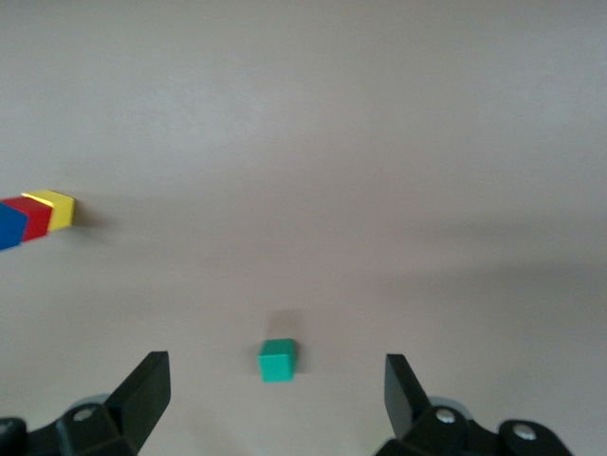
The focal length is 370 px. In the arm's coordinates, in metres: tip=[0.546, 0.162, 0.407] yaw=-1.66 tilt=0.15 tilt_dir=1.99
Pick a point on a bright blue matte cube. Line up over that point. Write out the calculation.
Bright blue matte cube: at (277, 356)
Going straight down, the gripper lands at: (330, 217)
Error right in the image ≈ -0.082 m
Error up in the image ≈ -0.214 m
Image right, in the arm's axes = (cos(yaw), sin(yaw)) = (cos(-1.66), sin(-1.66)) = (-0.089, -0.996)
Image up, in the arm's axes = (-sin(yaw), cos(yaw)) = (0.996, -0.089)
Move = error right · image right + error up · image up = -0.082 · (-0.089, -0.996) + (-0.214) · (0.996, -0.089) = (-0.206, 0.101) m
New position = tip + move = (0.546, 0.162) + (-0.206, 0.101) = (0.340, 0.263) m
Distance to move = √((-0.206)² + 0.101²) = 0.229 m
Lined up to begin with (within 0.02 m)? 0.229 ≥ 0.02, so no
